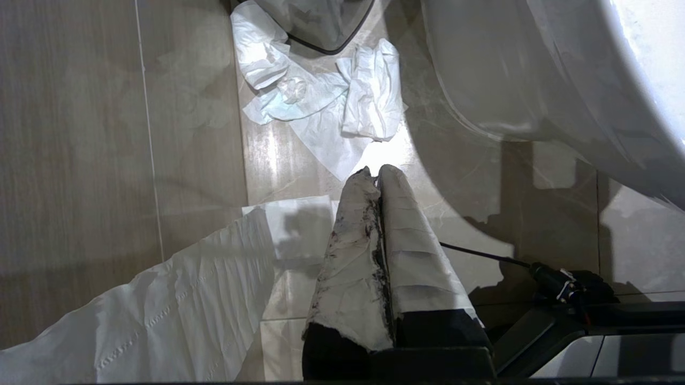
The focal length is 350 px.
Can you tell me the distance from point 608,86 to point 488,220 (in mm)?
457

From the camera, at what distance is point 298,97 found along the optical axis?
61.9 cm

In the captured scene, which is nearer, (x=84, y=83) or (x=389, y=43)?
(x=84, y=83)

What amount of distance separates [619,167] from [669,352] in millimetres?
272

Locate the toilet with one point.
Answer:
(535, 63)

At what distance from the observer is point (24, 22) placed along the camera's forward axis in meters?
0.220

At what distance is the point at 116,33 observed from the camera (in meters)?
0.306

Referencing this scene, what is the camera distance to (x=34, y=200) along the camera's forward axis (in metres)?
0.215

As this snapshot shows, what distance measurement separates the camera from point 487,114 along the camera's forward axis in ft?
1.897

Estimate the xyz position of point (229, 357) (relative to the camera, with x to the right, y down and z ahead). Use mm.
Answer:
(-86, 121, 252)

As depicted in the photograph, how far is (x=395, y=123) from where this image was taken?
0.627 metres

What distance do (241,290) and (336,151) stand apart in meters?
0.366

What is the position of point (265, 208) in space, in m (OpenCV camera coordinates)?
(-0.145, 0.027, 0.622)

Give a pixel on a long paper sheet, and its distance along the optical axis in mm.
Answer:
(177, 299), 194 mm

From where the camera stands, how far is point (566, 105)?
0.277 m

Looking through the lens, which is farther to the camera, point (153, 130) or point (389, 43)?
point (389, 43)

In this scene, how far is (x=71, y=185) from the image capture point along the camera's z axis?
0.244m

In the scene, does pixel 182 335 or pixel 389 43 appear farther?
pixel 389 43

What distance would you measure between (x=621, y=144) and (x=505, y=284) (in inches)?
18.89
